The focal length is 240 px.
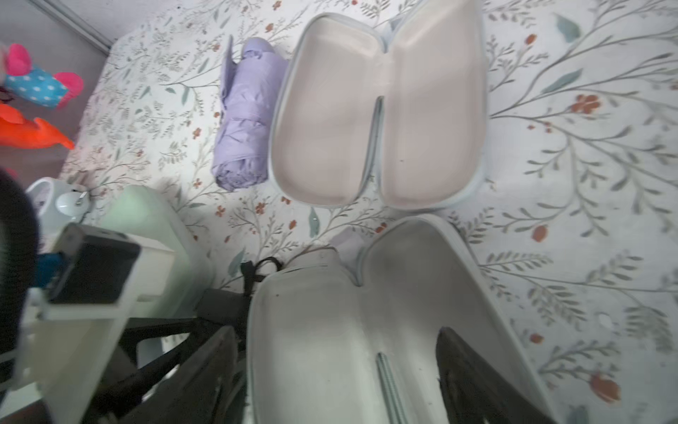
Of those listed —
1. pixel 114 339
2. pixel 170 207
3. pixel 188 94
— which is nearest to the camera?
pixel 114 339

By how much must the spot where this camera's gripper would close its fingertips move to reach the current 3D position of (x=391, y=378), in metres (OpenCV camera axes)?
(0.038, 0.060, 0.069)

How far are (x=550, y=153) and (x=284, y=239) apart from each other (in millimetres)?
223

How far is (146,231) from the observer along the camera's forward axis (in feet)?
0.827

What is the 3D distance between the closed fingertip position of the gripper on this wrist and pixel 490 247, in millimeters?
131

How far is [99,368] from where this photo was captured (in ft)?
0.412

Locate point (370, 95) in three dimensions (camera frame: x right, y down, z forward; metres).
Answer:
(0.034, -0.104, 0.235)

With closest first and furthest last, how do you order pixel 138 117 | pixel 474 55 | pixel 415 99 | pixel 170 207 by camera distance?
pixel 474 55 < pixel 415 99 < pixel 170 207 < pixel 138 117

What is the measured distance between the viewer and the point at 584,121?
165mm

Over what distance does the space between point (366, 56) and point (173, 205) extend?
0.969 ft

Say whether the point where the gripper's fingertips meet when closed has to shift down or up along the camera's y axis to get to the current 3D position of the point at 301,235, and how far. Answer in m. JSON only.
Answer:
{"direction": "up", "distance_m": 0.026}

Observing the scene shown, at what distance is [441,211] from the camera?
0.604 feet

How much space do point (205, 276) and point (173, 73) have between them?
1.227 ft

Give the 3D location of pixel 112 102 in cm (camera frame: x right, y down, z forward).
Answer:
(-46.1, -20.3, 48.8)

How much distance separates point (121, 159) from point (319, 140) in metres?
0.397

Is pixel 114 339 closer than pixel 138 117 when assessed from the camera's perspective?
Yes

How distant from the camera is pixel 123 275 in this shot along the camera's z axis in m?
0.132

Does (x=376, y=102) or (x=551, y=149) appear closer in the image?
(x=551, y=149)

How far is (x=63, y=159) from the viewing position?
0.502m

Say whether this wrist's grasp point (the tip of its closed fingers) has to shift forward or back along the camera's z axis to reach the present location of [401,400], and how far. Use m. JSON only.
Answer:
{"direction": "forward", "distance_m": 0.063}

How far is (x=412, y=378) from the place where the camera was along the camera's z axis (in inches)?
6.34

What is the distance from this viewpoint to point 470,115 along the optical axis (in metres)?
0.169

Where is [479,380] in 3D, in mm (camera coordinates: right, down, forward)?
(42, 47, 69)

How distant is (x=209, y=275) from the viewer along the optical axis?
9.69 inches

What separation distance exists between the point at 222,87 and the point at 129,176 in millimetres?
253

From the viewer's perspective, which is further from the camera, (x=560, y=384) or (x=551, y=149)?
(x=551, y=149)

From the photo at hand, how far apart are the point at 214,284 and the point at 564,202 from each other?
30.5 centimetres
